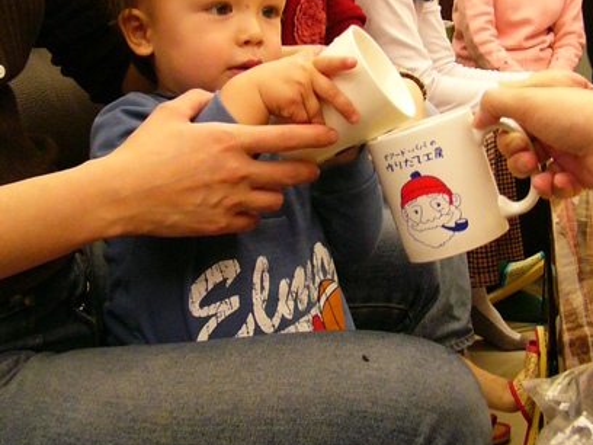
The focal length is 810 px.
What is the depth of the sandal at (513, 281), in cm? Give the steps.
Endpoints: (489, 292), (543, 265)
True size ≈ 16.4 cm
Size in pixels = √((543 - 489)² + (292 - 265)²) = 60 px
Distance from the camera = focal length · true size / size in pixels = 810 · 16.4 / 60 = 221.4 cm
